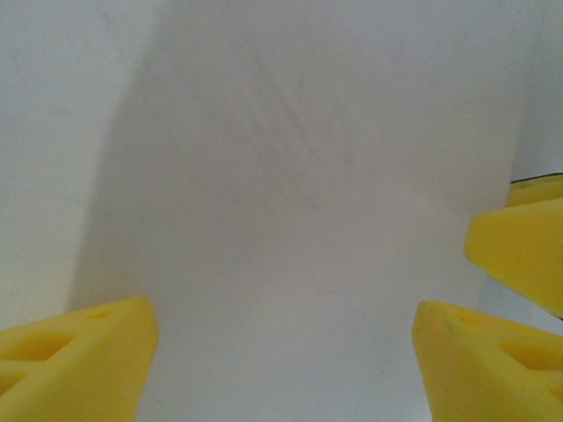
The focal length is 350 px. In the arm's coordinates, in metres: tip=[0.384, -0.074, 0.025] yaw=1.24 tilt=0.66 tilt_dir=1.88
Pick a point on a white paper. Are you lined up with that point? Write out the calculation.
White paper: pixel (299, 176)
Spot straight below the gripper: (258, 298)
Error right in the image ≈ 0.015 m
Error up in the image ≈ 0.038 m
Image right, in the arm's axes = (cos(yaw), sin(yaw)) = (cos(1.24), sin(1.24)) = (0.325, 0.946)
Image up, in the arm's axes = (-sin(yaw), cos(yaw)) = (-0.946, 0.325)
Move = error right × image right + error up × image up = 0.015 × (0.325, 0.946) + 0.038 × (-0.946, 0.325) = (-0.031, 0.027) m
Goal = tip + move = (0.384, -0.074) + (-0.031, 0.027) = (0.353, -0.047) m
Distance to move = √((-0.031)² + 0.027²) = 0.041 m
Lined up (within 0.02 m)? 0.041 ≥ 0.02, so no
